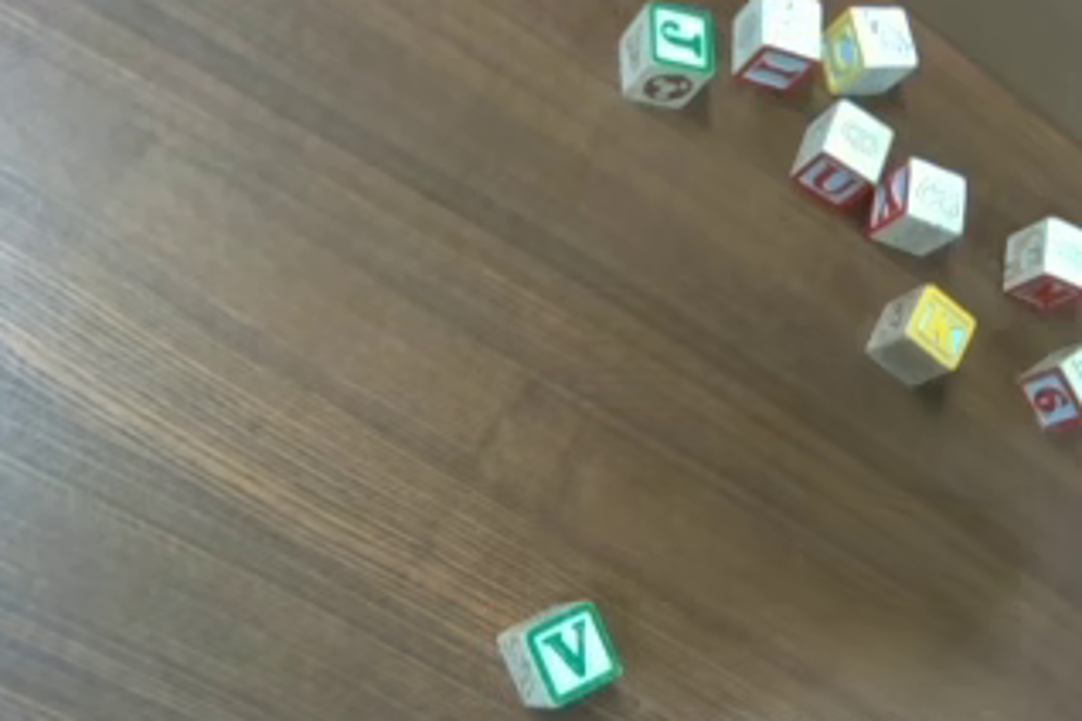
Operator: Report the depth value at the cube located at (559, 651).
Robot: 39.3 centimeters
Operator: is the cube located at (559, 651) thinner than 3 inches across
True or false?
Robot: true
